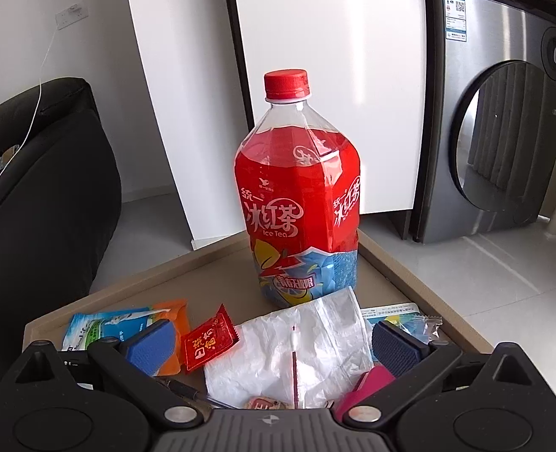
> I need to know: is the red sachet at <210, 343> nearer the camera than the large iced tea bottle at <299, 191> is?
nope
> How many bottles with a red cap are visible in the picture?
There is one bottle with a red cap.
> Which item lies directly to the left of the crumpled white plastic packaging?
A small red packet
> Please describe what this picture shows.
The picture shows a robotic gripper with blue pads above an open box containing a tall red-labelled bottle and several packets, with household appliances in the background.
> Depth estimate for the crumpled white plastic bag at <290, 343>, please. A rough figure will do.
9 inches
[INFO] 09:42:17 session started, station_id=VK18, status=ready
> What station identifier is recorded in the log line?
The recorded station identifier is VK18.
